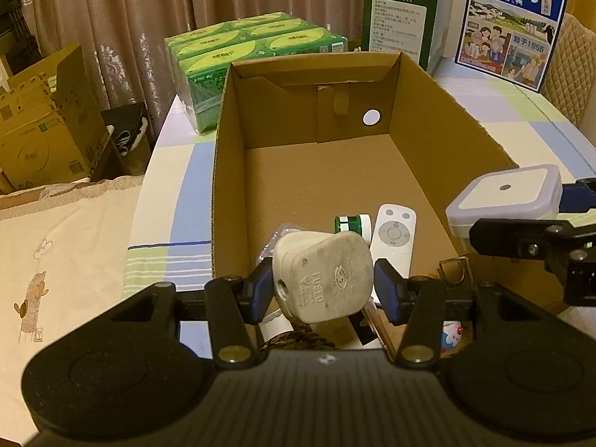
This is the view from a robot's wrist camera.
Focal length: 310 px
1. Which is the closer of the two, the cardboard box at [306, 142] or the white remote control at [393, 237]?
The white remote control.
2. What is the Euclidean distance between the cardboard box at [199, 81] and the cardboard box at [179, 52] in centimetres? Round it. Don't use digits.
Twelve centimetres.
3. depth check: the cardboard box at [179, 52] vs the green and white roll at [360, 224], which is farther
The cardboard box.
